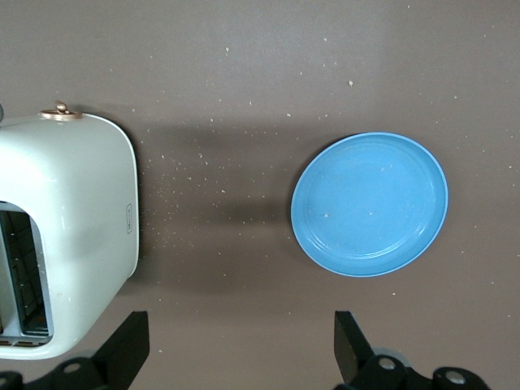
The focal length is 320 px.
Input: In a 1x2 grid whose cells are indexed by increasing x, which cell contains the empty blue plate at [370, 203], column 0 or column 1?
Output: Column 1
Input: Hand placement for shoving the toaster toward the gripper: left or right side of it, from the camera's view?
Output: Left
